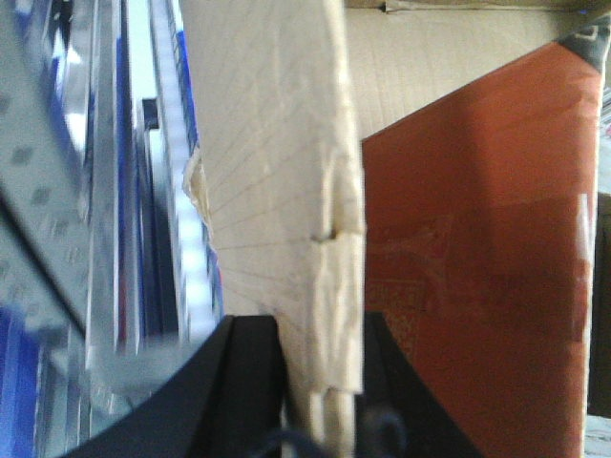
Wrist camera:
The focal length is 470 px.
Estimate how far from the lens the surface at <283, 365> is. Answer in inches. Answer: 3.6in.
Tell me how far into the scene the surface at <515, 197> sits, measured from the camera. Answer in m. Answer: 0.147m.
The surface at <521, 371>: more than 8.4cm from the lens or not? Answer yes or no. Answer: Yes.
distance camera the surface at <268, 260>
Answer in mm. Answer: 114mm.
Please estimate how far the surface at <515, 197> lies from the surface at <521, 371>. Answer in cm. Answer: 5.3cm.
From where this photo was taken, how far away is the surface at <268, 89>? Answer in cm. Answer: 10.4cm.
